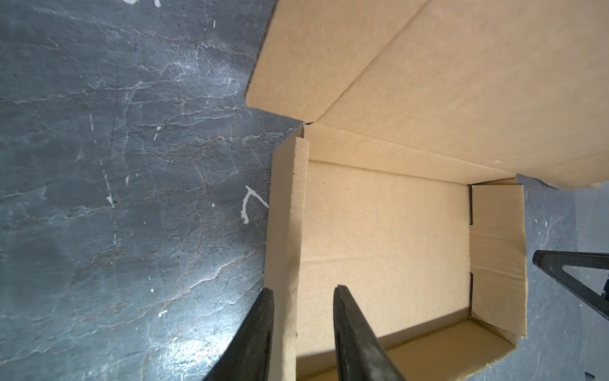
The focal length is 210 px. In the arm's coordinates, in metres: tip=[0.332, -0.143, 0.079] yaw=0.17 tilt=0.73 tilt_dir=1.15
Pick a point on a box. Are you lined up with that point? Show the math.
Box: pixel (441, 96)
Going straight down, the gripper lands at: (287, 290)
Gap right in the image: about 0.037 m
Gap up in the image: about 0.078 m
Image right, in the arm's axes = (cos(yaw), sin(yaw)) = (cos(0.17), sin(0.17)) = (0.986, 0.169)
Image up, in the arm's axes = (-sin(yaw), cos(yaw)) = (-0.169, 0.986)
Move = gap right * image right + gap up * image up = 0.037 * (0.986, 0.169) + 0.078 * (-0.169, 0.986) = (0.023, 0.083) m
Goal = tip + move = (0.332, -0.143) + (0.023, 0.083) = (0.355, -0.060) m
Distance to move = sqrt(0.023^2 + 0.083^2) = 0.086 m
Lined up (within 0.02 m)? 0.086 >= 0.02, so no
